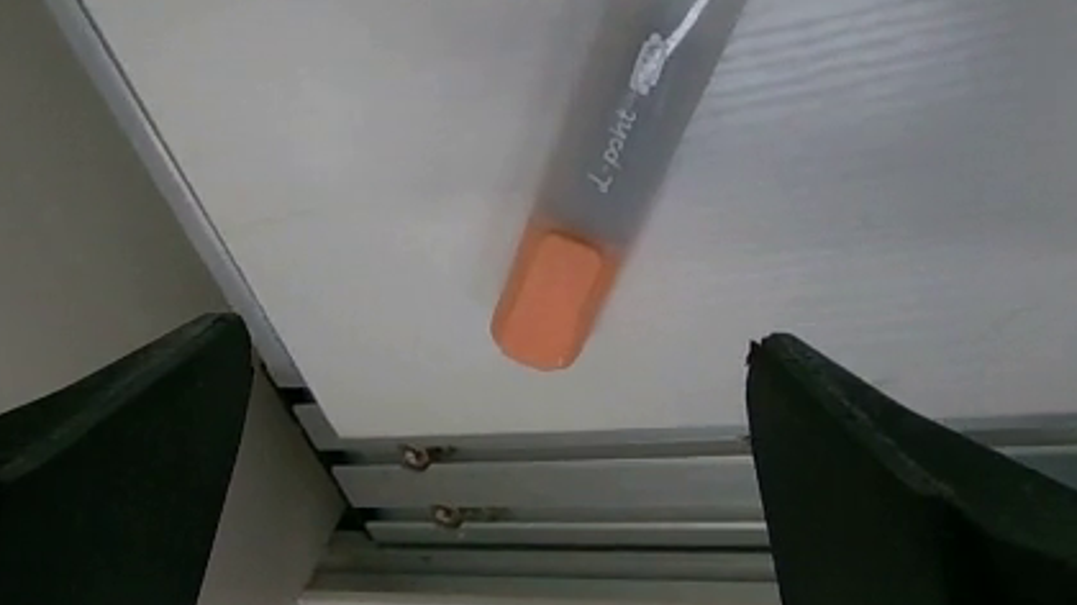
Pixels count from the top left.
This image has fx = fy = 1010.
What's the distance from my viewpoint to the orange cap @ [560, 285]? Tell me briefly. Seen from the camera, the orange cap @ [560, 285] lies at a depth of 22.7 cm.
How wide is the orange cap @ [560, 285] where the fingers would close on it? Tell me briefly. In reality, the orange cap @ [560, 285] is 2.3 cm wide.
